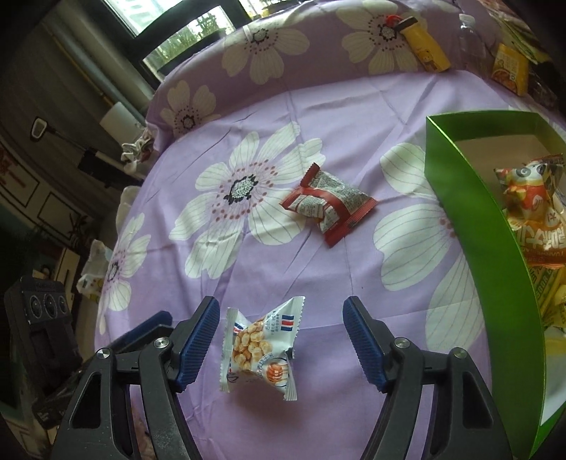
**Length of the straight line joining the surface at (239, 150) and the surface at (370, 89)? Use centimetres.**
26.3cm

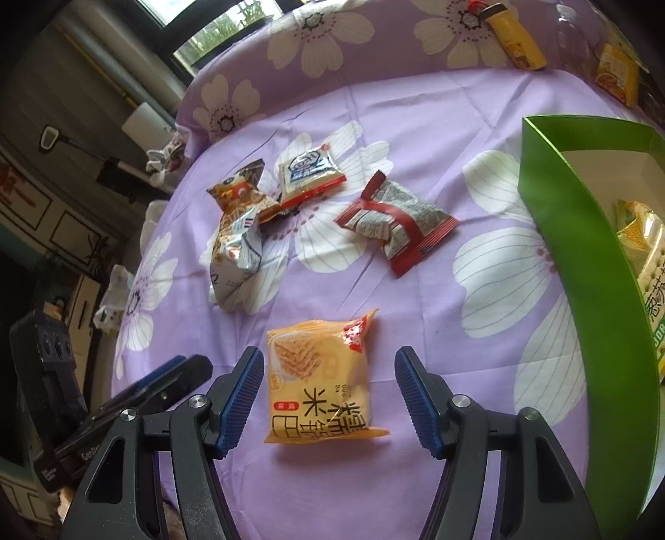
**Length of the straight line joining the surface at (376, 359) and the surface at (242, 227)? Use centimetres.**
16.5cm

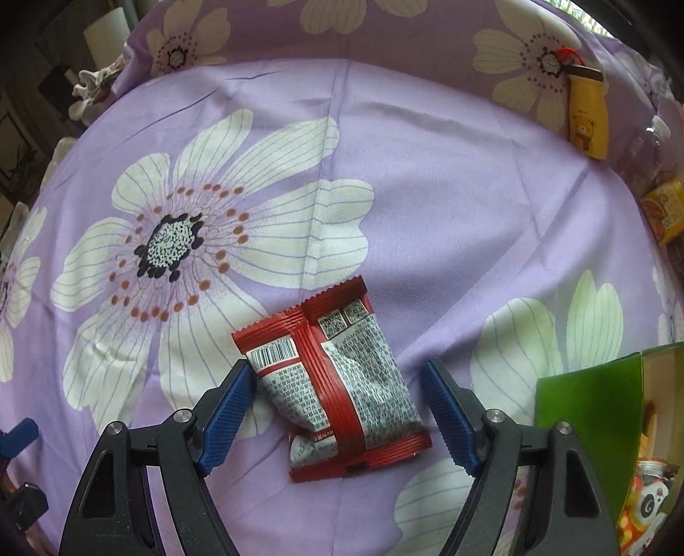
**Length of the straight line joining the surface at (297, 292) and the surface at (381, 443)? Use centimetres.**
7.9cm

